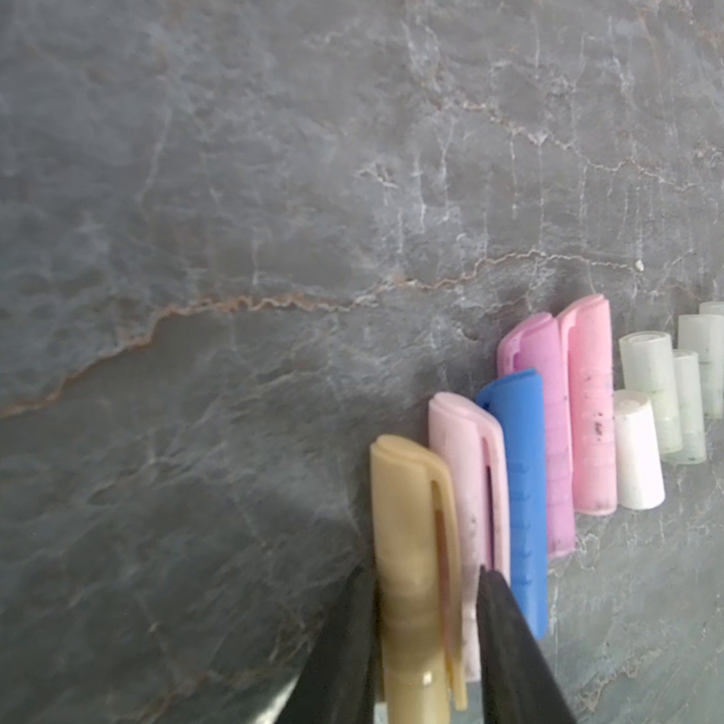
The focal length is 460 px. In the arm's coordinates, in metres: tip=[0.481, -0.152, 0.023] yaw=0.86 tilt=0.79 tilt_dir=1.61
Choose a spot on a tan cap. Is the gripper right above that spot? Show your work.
Tan cap: at (412, 526)
Going straight down, the gripper lands at: (422, 593)
Offset right in the picture ≈ -0.003 m
Offset up in the picture ≈ 0.014 m
Picture right, in the arm's axes = (cos(yaw), sin(yaw)) = (cos(0.86), sin(0.86)) = (0.652, 0.758)
Picture up, in the arm's axes = (-sin(yaw), cos(yaw)) = (-0.758, 0.652)
Move = offset right × picture right + offset up × picture up = -0.003 × (0.652, 0.758) + 0.014 × (-0.758, 0.652) = (-0.013, 0.007) m
Target = tip + move = (0.481, -0.152) + (-0.013, 0.007) = (0.468, -0.145) m
Length of the move = √((-0.013)² + 0.007²) = 0.015 m
Lined up (within 0.02 m)? 0.015 < 0.02, so yes
